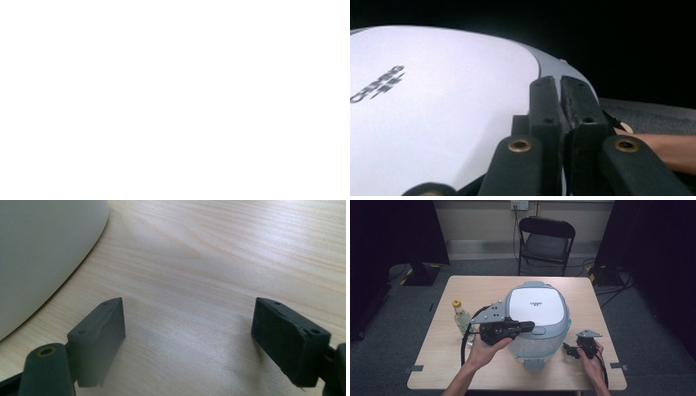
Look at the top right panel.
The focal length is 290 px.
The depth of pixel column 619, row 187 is 0.063 m.
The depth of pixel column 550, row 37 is 1.177 m.
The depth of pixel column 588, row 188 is 0.084 m.
